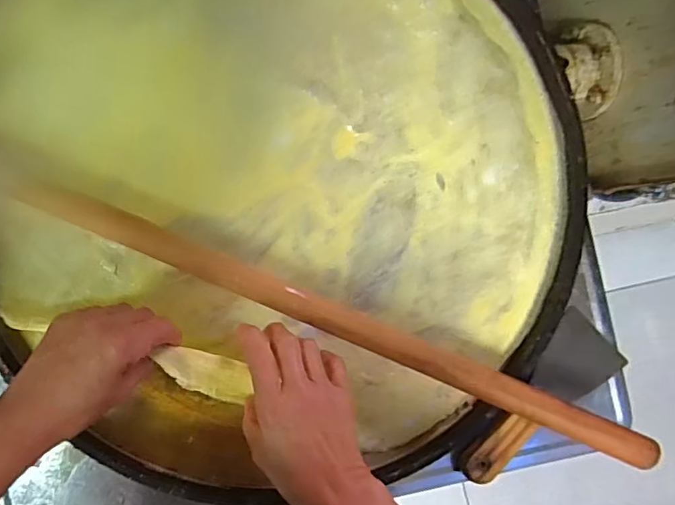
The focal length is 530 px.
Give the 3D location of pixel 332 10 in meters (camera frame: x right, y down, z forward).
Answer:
(-0.008, -0.213, 0.482)

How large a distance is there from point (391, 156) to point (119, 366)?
29.9cm

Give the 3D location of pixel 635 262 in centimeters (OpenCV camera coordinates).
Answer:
(83.4, 3.5, 169.2)

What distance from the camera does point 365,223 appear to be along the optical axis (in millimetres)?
477

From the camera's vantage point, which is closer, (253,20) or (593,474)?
(253,20)

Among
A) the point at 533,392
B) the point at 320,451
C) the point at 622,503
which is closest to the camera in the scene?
the point at 320,451

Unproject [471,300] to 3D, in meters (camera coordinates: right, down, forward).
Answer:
(0.114, 0.043, 0.495)

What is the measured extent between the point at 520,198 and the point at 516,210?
0.012 meters

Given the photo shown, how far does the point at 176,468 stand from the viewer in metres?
0.417

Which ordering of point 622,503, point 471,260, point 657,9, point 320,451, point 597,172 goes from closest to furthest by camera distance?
point 320,451 < point 471,260 < point 657,9 < point 597,172 < point 622,503

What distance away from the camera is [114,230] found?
38.2 centimetres

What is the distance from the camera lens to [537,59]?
1.685 ft

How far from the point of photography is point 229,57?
1.527 ft

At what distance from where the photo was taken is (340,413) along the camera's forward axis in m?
0.362

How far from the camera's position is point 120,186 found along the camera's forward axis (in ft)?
1.409

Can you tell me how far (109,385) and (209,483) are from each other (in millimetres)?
160

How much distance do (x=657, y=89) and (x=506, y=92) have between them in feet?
0.892

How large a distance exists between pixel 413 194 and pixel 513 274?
113mm

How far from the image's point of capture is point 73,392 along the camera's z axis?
0.296 m

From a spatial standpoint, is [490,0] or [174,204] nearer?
[174,204]

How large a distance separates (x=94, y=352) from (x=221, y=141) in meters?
0.229

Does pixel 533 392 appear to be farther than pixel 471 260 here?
No

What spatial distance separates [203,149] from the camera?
1.491 ft
